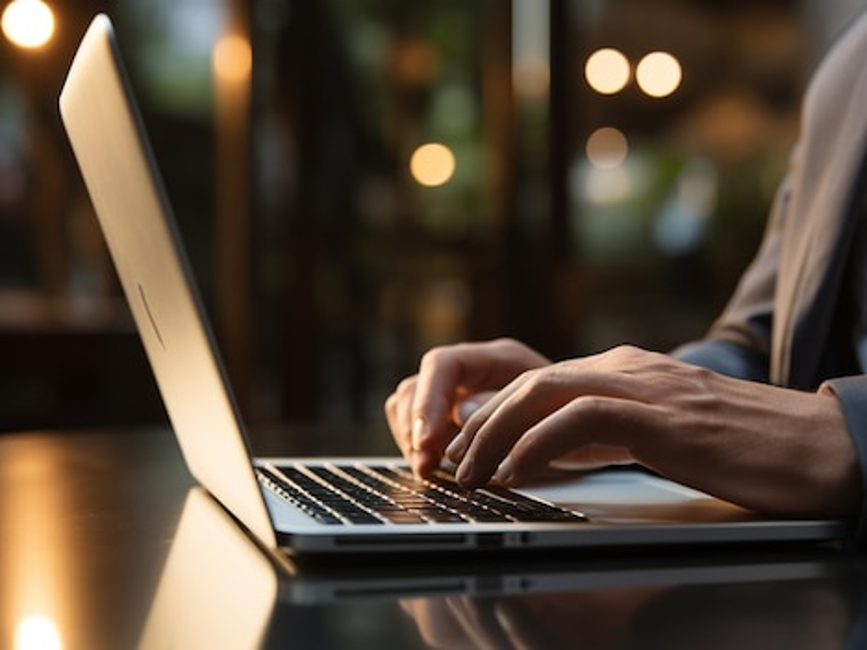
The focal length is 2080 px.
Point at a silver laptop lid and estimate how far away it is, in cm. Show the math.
Pixel: (156, 275)
Edge pixels: (82, 41), (267, 545)
Size in pixels = sqrt((267 - 82)**2 + (545 - 41)**2) = 537 px
Physical size ~ 20.5 cm
Depth = focal length * physical size / size in pixels = 2080 * 20.5 / 537 = 79.4 cm
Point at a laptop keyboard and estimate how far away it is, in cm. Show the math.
Pixel: (401, 497)
Edge pixels: (260, 478), (586, 519)
Size in pixels = sqrt((586 - 260)**2 + (519 - 478)**2) = 329 px
Physical size ~ 13.4 cm
Depth = focal length * physical size / size in pixels = 2080 * 13.4 / 329 = 84.7 cm
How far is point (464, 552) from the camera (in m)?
0.74
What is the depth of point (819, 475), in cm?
78.0
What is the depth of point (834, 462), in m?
0.78
